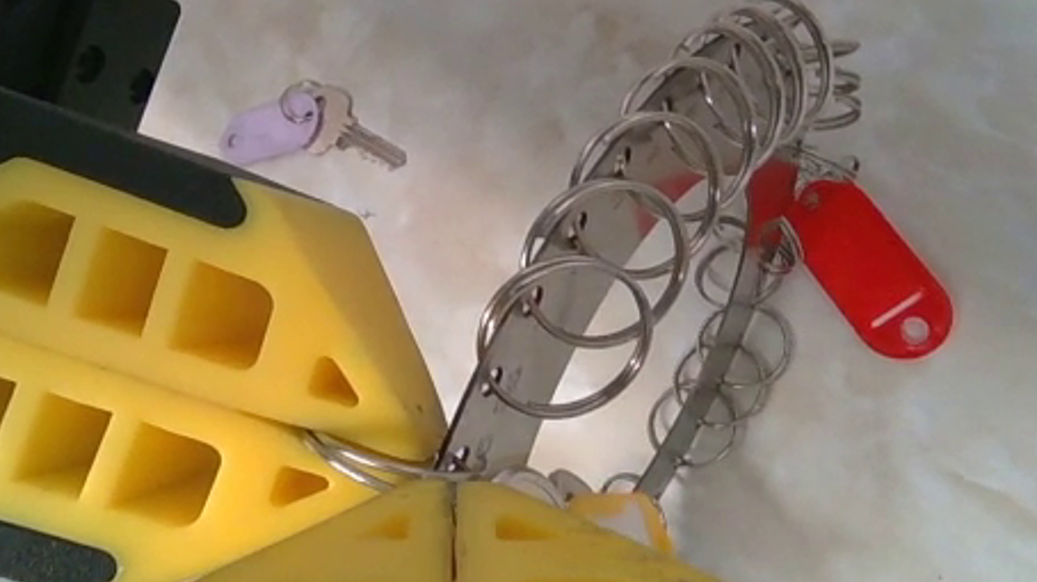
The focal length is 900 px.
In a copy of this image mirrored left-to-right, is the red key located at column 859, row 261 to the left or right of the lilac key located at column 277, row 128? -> left
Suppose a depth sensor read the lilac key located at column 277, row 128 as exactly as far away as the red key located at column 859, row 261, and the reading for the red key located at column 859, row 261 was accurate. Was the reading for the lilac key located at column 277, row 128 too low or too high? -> too low
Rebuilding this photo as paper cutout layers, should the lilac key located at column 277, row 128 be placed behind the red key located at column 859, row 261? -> yes
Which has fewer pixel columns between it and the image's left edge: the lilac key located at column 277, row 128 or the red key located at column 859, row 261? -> the lilac key
